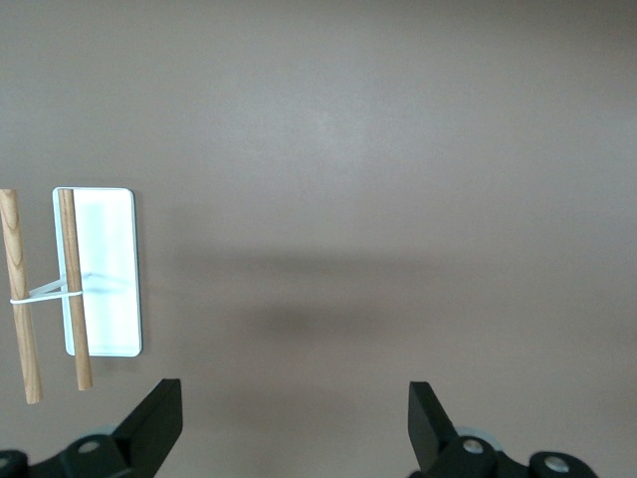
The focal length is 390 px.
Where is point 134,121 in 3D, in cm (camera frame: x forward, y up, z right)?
(50.7, 16.0, -24.7)

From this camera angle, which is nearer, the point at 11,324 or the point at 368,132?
the point at 368,132

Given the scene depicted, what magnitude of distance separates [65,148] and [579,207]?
700 mm

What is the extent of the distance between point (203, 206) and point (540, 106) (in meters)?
0.466

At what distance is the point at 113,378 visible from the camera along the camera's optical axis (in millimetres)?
564

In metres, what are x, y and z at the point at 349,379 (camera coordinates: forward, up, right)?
(0.563, -0.199, 0.041)

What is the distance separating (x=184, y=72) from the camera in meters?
0.497

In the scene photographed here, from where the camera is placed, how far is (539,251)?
0.531 m

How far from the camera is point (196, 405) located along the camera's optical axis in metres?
0.570

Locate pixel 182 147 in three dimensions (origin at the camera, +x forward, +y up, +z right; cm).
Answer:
(51.2, 12.7, -18.5)

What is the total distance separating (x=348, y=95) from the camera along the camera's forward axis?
1.640ft

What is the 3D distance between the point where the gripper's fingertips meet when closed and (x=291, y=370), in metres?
0.417

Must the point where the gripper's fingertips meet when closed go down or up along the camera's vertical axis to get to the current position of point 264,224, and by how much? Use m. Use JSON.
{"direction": "up", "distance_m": 0.088}

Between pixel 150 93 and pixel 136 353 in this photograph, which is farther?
pixel 136 353

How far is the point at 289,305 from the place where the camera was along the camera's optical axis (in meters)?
0.545

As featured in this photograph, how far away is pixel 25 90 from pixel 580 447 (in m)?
0.934

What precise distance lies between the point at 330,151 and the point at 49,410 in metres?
0.565

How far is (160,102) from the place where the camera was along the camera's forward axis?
1.650ft

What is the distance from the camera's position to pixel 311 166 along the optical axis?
1.688 feet

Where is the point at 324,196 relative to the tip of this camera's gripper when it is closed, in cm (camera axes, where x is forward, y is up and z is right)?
(35.7, 12.5, 1.5)

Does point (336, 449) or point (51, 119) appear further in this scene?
point (336, 449)

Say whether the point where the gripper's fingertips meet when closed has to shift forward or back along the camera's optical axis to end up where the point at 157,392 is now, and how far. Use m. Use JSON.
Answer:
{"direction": "back", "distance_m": 0.029}

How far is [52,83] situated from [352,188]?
1.369 ft

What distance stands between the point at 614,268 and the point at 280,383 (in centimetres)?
50.1

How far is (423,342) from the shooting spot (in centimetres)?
55.2
